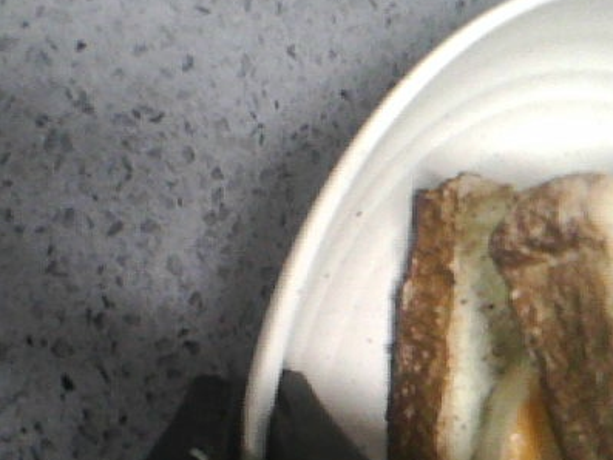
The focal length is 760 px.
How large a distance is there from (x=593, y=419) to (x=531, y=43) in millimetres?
74

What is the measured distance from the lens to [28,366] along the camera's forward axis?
112 millimetres

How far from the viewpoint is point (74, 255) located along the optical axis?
11.7cm

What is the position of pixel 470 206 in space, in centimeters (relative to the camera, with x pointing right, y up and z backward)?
(2.9, 0.4, -13.7)

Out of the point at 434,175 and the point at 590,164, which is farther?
the point at 590,164

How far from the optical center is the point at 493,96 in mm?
159

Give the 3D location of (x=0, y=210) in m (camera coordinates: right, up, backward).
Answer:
(-0.046, 0.003, -0.111)

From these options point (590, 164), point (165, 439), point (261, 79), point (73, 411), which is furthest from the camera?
point (590, 164)

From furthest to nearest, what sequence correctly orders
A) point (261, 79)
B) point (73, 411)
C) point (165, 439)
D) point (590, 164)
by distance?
point (590, 164) > point (261, 79) > point (73, 411) > point (165, 439)

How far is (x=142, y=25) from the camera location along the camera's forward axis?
0.12 m

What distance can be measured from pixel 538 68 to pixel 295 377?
0.09 metres

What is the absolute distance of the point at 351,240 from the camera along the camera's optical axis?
0.14m

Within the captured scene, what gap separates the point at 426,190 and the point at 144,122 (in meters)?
0.06

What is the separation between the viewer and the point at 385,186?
5.77 inches

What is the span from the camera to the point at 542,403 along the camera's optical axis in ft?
0.42

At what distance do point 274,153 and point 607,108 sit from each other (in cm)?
8.5

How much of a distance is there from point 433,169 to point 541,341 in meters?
0.04

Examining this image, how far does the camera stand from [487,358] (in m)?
0.13

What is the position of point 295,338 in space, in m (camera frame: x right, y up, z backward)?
(-0.002, -0.019, -0.132)

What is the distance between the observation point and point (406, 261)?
0.485ft

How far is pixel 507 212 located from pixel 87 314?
0.07 meters

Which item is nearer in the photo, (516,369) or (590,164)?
(516,369)

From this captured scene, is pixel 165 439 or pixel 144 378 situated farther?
pixel 144 378
